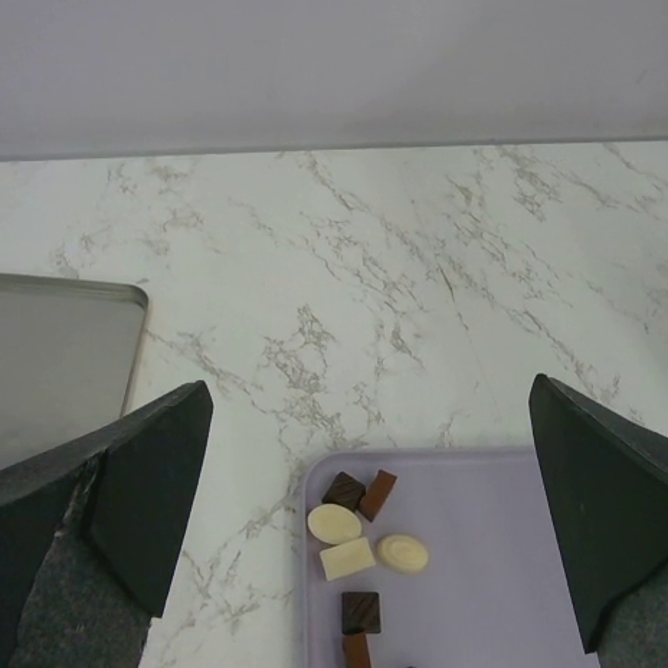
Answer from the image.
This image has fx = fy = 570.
Operator: Does the part of the lilac tray at pixel [488, 606] lie within pixel columns width / 2 to width? Return JSON.
Robot: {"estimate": "yes"}
Operator: Turn this picture through a full turn: is the metal tray at pixel [22, 362] then on the right or left of it? Return JSON.
Robot: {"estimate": "left"}
